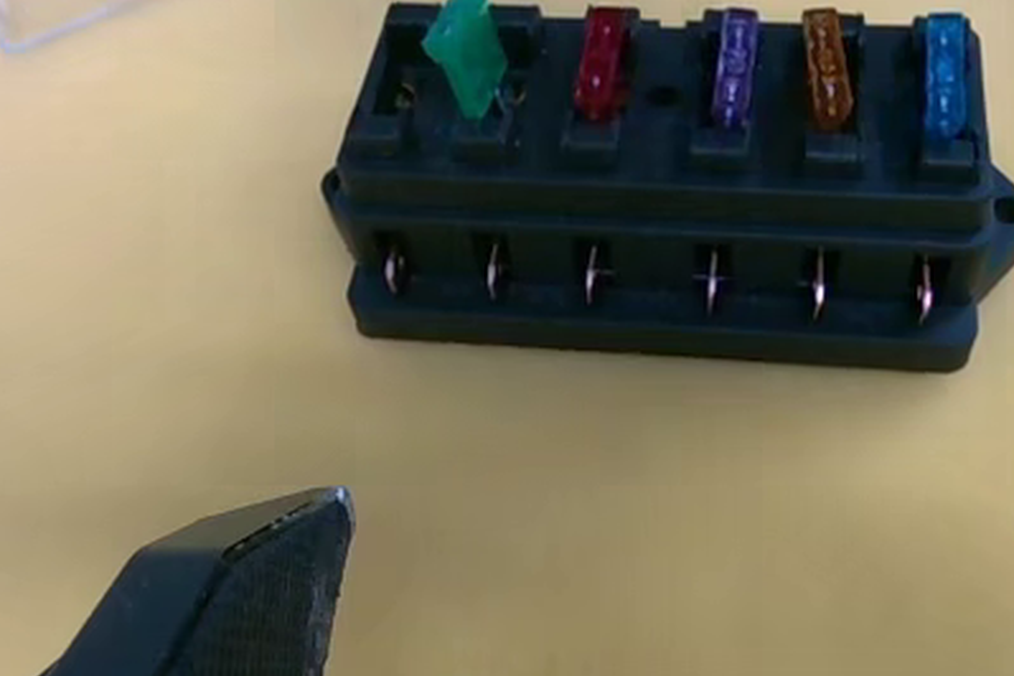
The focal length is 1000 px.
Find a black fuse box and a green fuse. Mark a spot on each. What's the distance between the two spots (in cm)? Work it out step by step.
Black fuse box: pixel (534, 227), depth ≈ 14.4 cm
Green fuse: pixel (461, 39), depth ≈ 14.1 cm
Gap in the image plane ≈ 2.8 cm
Depth gap = 14.4 − 14.1 = 0.3 cm
Straight-line distance = √(gap in the image plane² + depth gap²) = √(2.8² + 0.3²) = 2.8 cm
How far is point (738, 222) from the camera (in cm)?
14.1
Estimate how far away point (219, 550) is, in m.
0.08
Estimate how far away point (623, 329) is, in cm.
15.1
